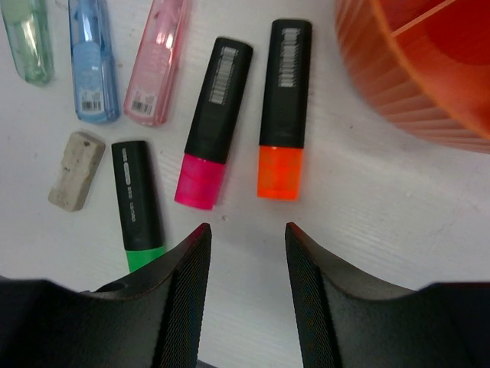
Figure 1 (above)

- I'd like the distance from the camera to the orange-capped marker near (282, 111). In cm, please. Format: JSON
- {"value_cm": 17.6}
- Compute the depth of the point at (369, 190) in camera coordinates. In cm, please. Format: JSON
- {"value_cm": 19.1}
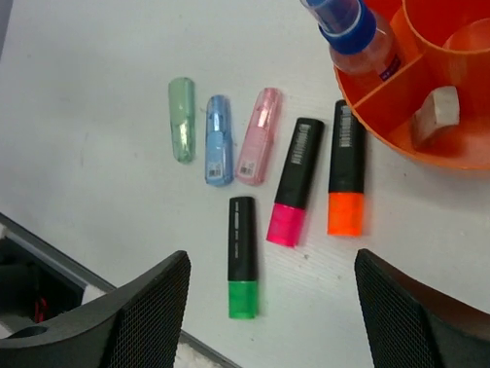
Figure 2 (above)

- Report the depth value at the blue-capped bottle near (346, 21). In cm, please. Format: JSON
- {"value_cm": 15.9}
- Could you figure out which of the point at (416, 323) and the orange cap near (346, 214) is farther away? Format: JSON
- {"value": "orange cap near (346, 214)"}
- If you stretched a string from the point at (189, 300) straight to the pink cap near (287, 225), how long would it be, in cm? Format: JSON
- {"value_cm": 13.6}
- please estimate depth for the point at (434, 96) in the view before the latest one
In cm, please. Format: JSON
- {"value_cm": 9.1}
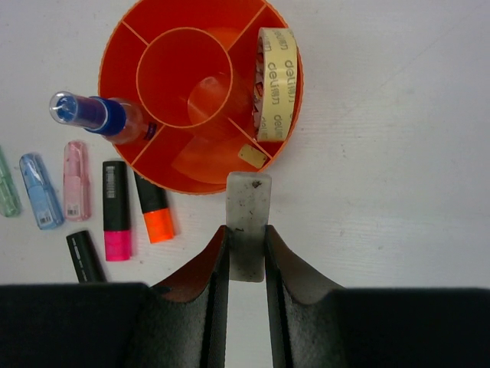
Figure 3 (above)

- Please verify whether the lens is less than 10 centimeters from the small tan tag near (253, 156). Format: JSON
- {"value": false}
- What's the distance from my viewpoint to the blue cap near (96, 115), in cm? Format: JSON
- {"value_cm": 16.7}
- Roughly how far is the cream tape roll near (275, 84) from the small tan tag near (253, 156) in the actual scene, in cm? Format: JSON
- {"value_cm": 8.3}
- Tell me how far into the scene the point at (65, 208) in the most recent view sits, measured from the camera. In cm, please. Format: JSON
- {"value_cm": 31.8}
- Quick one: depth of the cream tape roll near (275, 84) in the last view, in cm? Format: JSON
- {"value_cm": 16.5}
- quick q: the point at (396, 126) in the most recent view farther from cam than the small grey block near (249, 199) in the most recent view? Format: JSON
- {"value": true}
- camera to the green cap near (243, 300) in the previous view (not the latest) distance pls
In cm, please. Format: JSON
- {"value_cm": 32.1}
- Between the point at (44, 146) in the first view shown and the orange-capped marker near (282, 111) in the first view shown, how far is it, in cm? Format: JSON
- {"value_cm": 17.3}
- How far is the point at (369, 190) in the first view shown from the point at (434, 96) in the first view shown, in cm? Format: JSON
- {"value_cm": 10.5}
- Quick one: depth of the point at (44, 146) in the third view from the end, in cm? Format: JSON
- {"value_cm": 21.5}
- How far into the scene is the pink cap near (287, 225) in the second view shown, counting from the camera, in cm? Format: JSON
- {"value_cm": 30.5}
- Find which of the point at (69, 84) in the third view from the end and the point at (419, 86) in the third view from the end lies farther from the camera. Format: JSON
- {"value": "point at (69, 84) in the third view from the end"}
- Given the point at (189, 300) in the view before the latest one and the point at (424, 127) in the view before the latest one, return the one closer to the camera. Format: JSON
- {"value": "point at (424, 127) in the view before the latest one"}
